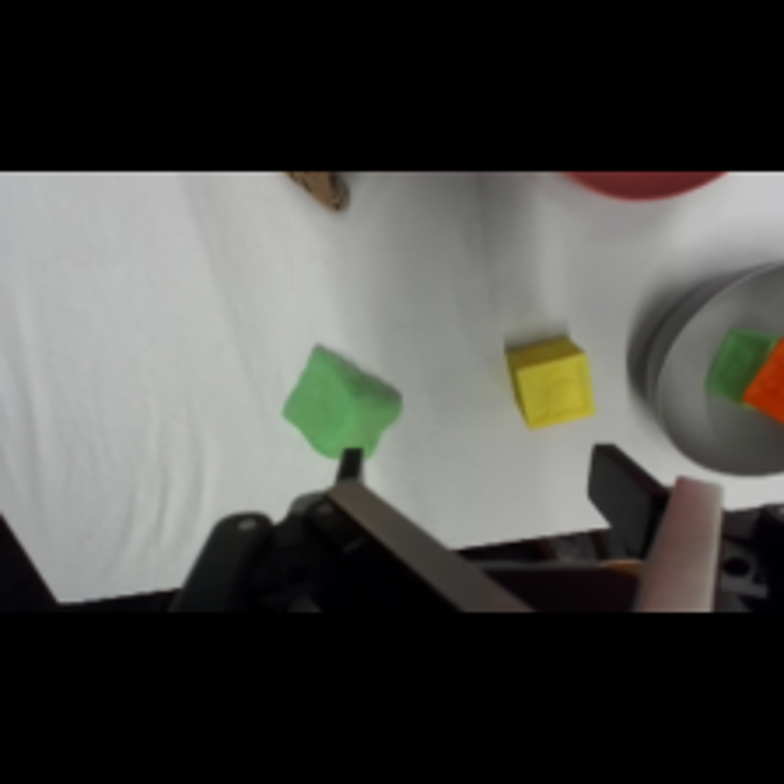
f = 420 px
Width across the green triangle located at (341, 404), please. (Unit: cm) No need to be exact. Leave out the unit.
9
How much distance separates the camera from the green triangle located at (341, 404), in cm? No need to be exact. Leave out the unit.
36
